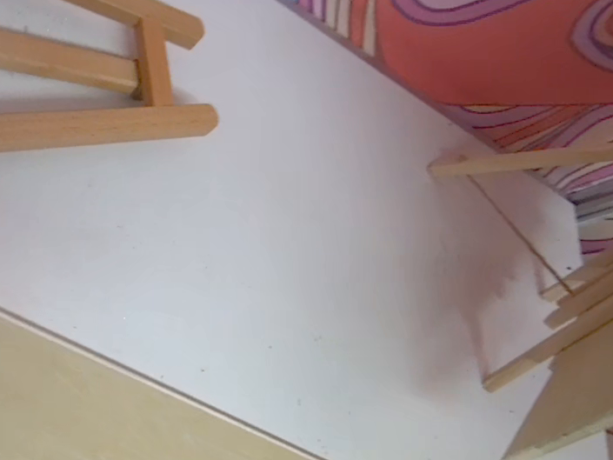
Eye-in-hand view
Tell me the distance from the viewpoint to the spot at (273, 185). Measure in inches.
Its depth is about 20.6 inches.
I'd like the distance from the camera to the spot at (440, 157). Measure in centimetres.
The depth is 74.2 centimetres.
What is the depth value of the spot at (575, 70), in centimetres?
It's 79.5 centimetres away.
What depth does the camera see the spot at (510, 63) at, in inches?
30.4 inches, roughly.
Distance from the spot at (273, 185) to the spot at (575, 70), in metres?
Roughly 0.422 metres.
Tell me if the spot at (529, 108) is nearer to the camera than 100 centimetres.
yes
